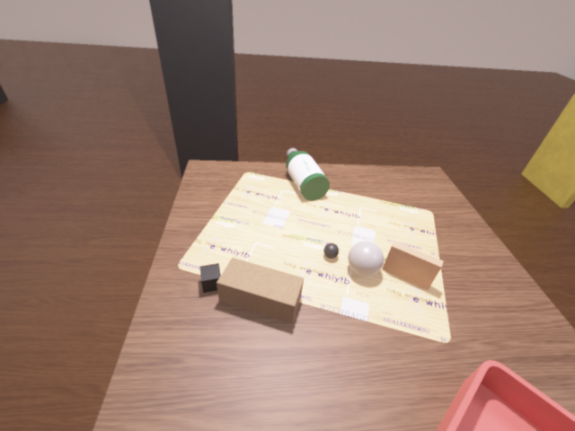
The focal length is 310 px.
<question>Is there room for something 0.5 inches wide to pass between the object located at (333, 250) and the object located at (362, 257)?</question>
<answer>Yes.</answer>
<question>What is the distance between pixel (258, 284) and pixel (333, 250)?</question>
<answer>~6.5 inches.</answer>
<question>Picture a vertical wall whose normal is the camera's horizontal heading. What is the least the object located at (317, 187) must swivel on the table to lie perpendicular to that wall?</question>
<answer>~22°.</answer>
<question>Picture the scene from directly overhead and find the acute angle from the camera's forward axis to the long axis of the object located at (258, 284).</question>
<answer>~76°.</answer>
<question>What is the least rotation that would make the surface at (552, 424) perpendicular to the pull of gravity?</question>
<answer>~90°.</answer>
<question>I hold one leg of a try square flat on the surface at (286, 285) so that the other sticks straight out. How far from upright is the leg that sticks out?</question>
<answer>~0°.</answer>
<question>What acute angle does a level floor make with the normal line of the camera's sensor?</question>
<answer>~40°.</answer>
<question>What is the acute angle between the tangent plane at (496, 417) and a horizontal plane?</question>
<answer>~0°.</answer>
